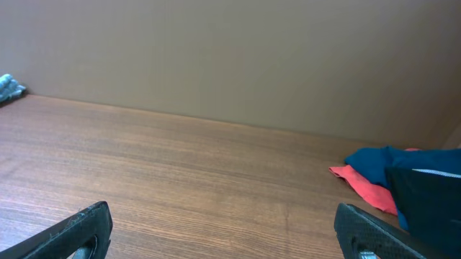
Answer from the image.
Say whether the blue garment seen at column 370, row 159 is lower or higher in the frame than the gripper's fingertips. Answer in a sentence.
In the frame, the blue garment seen at column 370, row 159 appears higher than the gripper's fingertips.

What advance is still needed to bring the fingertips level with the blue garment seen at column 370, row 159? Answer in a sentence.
In the pointing direction, the distance still to close between the jaws and the blue garment seen at column 370, row 159 is 31.2 centimeters.

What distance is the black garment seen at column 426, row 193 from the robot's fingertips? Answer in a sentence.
The Euclidean distance from the gripper fingertips to the black garment seen at column 426, row 193 is 39.5 centimeters.

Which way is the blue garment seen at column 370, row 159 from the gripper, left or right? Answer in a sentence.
Relative to the gripper, the blue garment seen at column 370, row 159 is on the right.

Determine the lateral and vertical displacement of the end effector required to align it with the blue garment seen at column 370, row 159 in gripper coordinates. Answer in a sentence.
In the end effector's frame, pointing the fingers straight at the blue garment seen at column 370, row 159 calls for a shift of 27.1 centimeters to the right and 16.8 centimeters down.

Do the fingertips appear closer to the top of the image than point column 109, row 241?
Yes.

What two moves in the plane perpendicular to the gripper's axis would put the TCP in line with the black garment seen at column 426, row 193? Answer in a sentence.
The alignment correction needed for the black garment seen at column 426, row 193 in the gripper's own frame is 29.6 centimeters to the right and 16.1 centimeters down.

